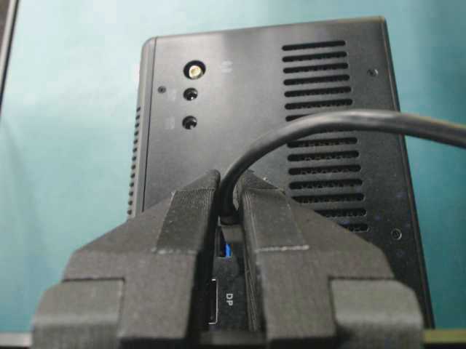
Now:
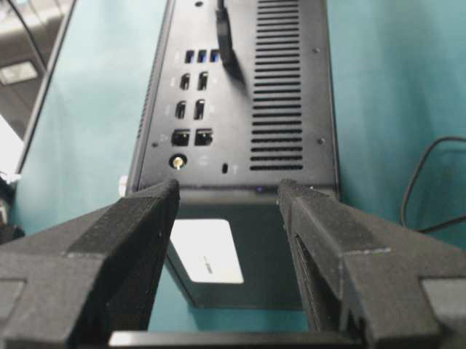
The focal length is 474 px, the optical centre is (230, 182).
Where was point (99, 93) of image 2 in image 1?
[61, 132]
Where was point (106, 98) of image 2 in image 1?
[71, 140]
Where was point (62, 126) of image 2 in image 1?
[18, 185]
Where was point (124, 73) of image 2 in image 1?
[91, 99]
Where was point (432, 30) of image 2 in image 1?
out of view
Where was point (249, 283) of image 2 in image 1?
out of view
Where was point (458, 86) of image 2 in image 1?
out of view
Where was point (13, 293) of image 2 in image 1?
on the gripper
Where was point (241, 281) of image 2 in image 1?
out of view
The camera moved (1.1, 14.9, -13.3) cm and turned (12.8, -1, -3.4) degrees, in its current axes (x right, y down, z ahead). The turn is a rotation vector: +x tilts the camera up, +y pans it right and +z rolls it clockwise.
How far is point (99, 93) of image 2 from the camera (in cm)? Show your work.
Match in image 1: (61, 132)
Lens distortion: small
Without the rotation = (61, 132) rotated by (-12.8, 1, 3.4) degrees = (71, 229)
Shift in y = 229 − 93 = 136 px
Pixels from centre = 229 − 182 = 47 px
Depth = (focal length × move down − pixels from centre × move ahead) ÷ shift = (474 × 14.9 − 47 × (-13.3)) ÷ 136 = (7062.6 − (-625.1)) ÷ 136 = 7687.7 ÷ 136 = 56.5 cm
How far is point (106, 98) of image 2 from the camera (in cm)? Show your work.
Match in image 1: (71, 140)
Lens distortion: small
Without the rotation = (71, 140) rotated by (-12.8, 1, 3.4) degrees = (79, 237)
Shift in y = 237 − 98 = 139 px
Pixels from centre = 237 − 182 = 55 px
Depth = (focal length × move down − pixels from centre × move ahead) ÷ shift = (474 × 14.9 − 55 × (-13.3)) ÷ 139 = (7062.6 − (-731.5)) ÷ 139 = 7794.1 ÷ 139 = 56.1 cm
